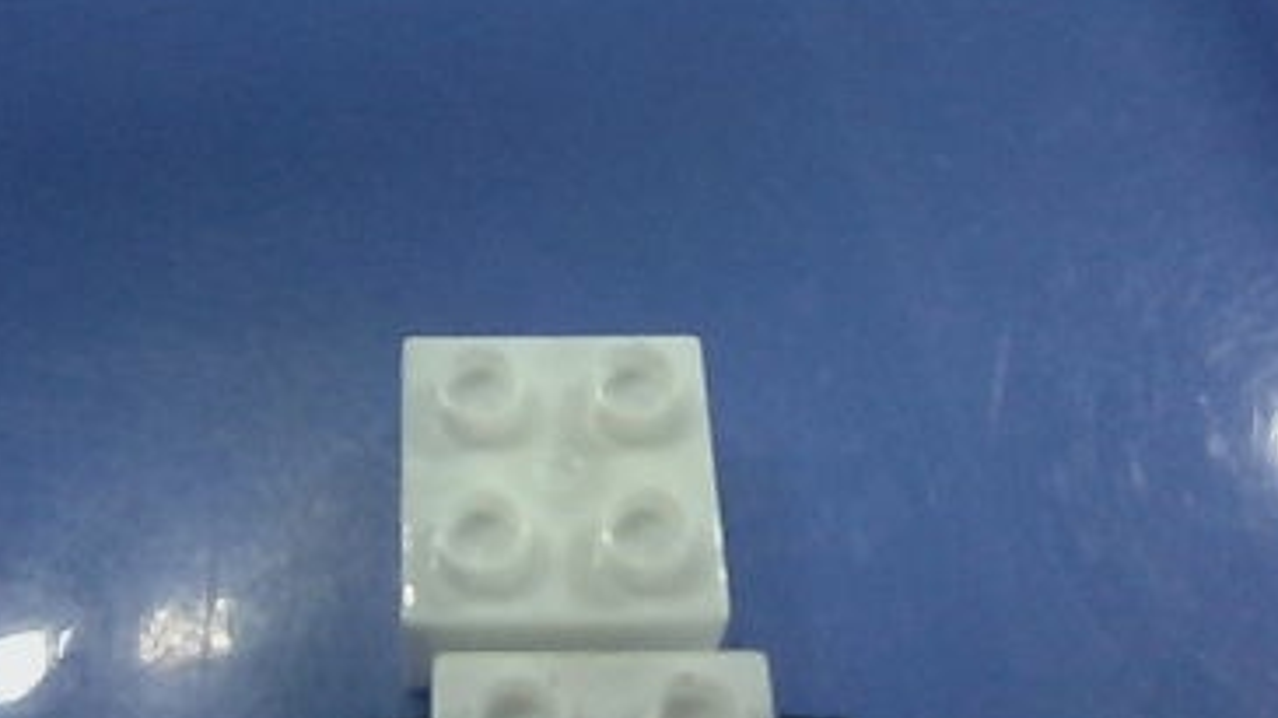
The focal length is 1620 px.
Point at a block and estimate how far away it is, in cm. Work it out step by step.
Pixel: (558, 481)
Endpoints: (404, 511), (716, 511)
Span in the image = 716 - 404 = 312 px
Physical span ≈ 3.1 cm
Distance from the camera = focal length * physical span / span in the image = 1620 * 3.1 / 312 = 16.1 cm
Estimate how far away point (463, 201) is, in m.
0.21
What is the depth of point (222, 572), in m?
0.18
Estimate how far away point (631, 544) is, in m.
0.16
